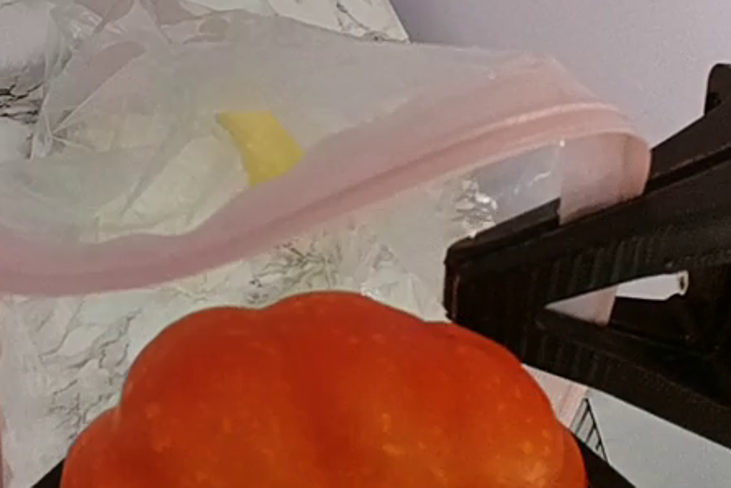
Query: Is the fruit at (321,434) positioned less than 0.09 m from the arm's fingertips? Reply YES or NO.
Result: YES
